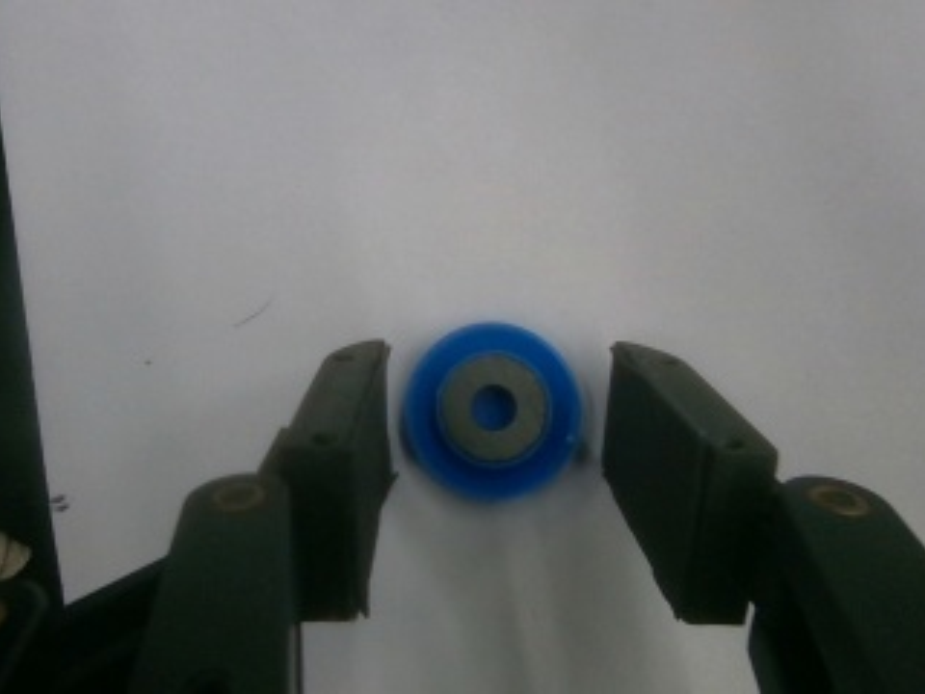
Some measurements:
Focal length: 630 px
Does the width of the blue disc at 495,452 exceed 3 inches? Reply YES or NO.
NO
camera to the blue disc at 495,452 distance pls
Give it in inches.
4.0 inches
